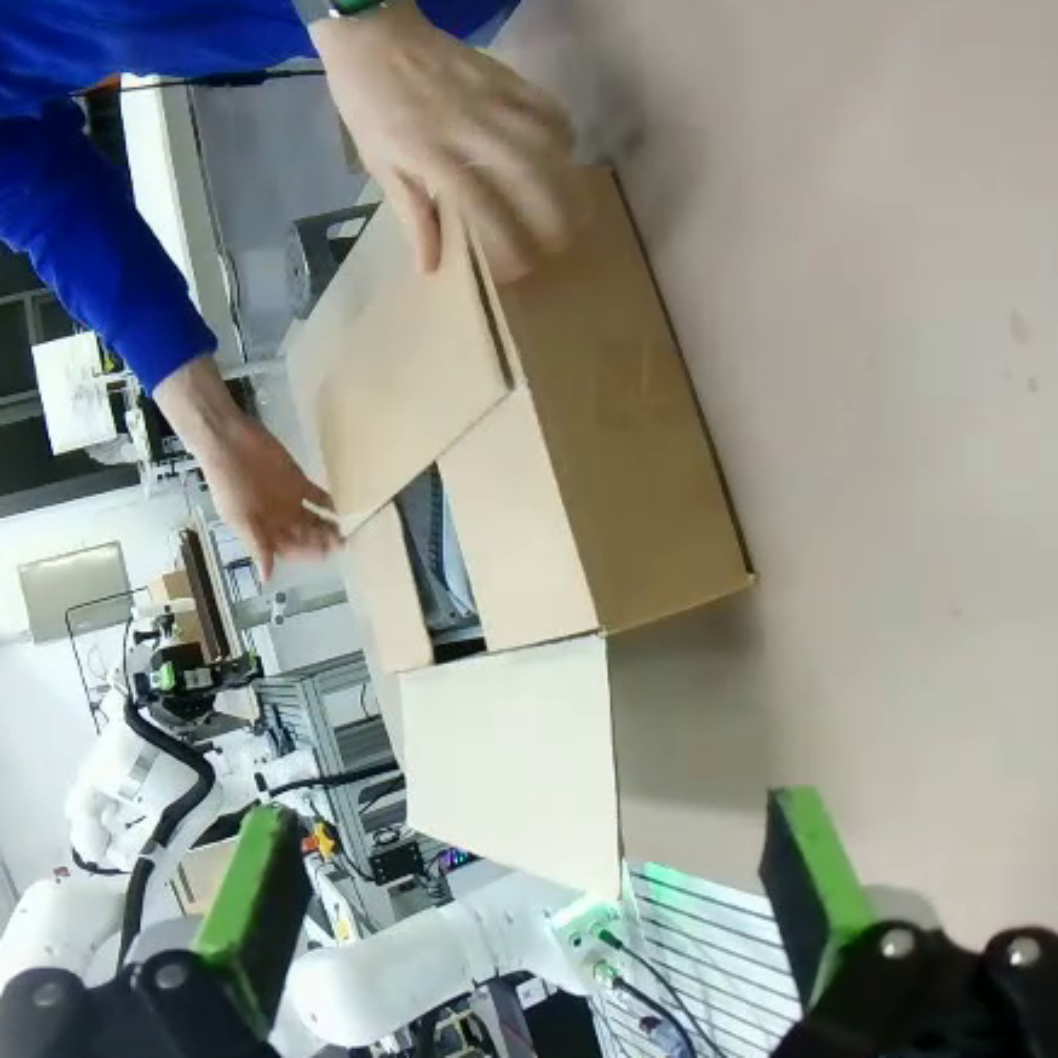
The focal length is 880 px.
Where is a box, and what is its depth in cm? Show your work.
Position in the image: (538, 388)
Endpoints: (459, 225), (620, 853)
Span in pixels = √((620 − 459)² + (853 − 225)²) = 648 px
Actual span ≈ 32.1 cm
Distance = focal length × actual span / span in pixels = 880 × 32.1 / 648 = 43.6 cm
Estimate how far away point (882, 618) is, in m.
0.381
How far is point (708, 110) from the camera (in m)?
0.384
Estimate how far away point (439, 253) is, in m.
0.439
